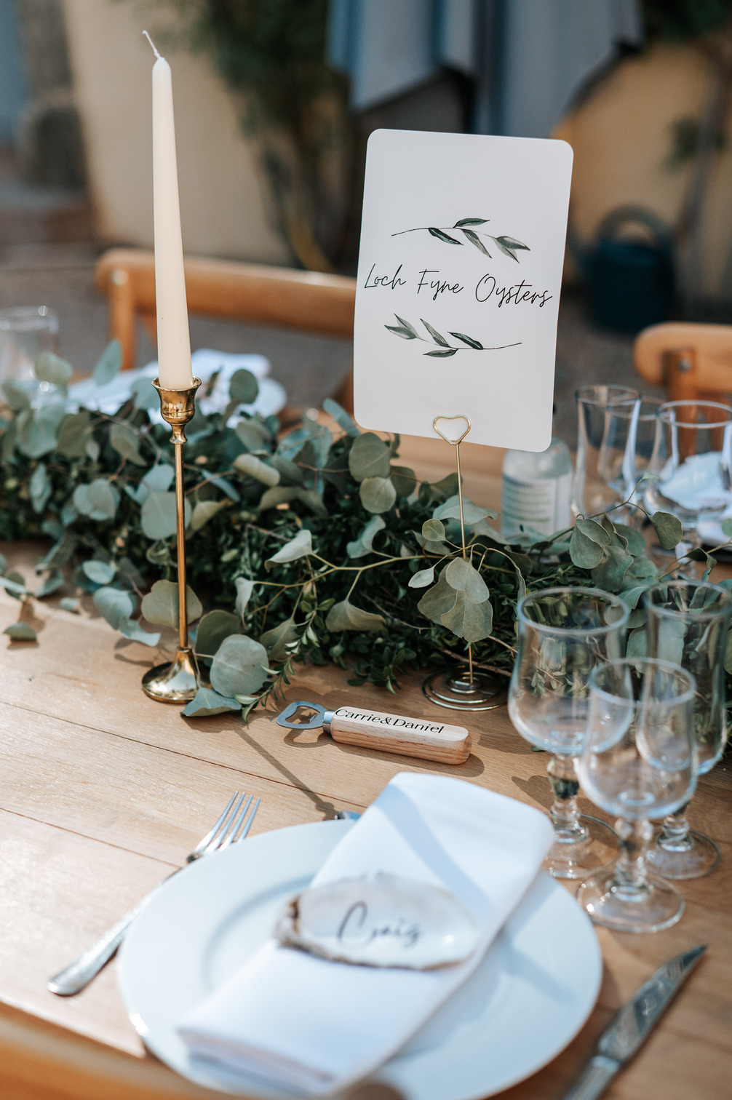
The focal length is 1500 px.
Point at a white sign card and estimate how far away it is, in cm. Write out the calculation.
Position in the image: (461, 284)
Edges: (468, 134), (468, 438)
Size in the image = 438 - 134 = 304 px
Actual size ~ 20.4 cm
Distance = focal length * actual size / size in the image = 1500 * 20.4 / 304 = 100.7 cm
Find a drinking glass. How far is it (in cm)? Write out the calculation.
Position in the image: (702, 655)
Edges: (689, 878), (693, 581)
Size in the image = sqrt((693 - 689)**2 + (878 - 581)**2) = 297 px
Actual size ~ 17.1 cm
Distance = focal length * actual size / size in the image = 1500 * 17.1 / 297 = 86.4 cm
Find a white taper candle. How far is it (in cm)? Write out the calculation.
Position in the image: (169, 238)
Edges: (146, 34), (176, 387)
Size in the image = sqrt((176 - 146)**2 + (387 - 34)**2) = 354 px
Actual size ~ 23.1 cm
Distance = focal length * actual size / size in the image = 1500 * 23.1 / 354 = 97.9 cm
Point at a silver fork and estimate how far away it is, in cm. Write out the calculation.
Position in the image: (118, 932)
Edges: (56, 994), (259, 799)
Size in the image = sqrt((259 - 56)**2 + (994 - 799)**2) = 281 px
Actual size ~ 15.5 cm
Distance = focal length * actual size / size in the image = 1500 * 15.5 / 281 = 82.7 cm
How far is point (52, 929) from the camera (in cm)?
84.3
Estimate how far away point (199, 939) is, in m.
0.802
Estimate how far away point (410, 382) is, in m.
1.036
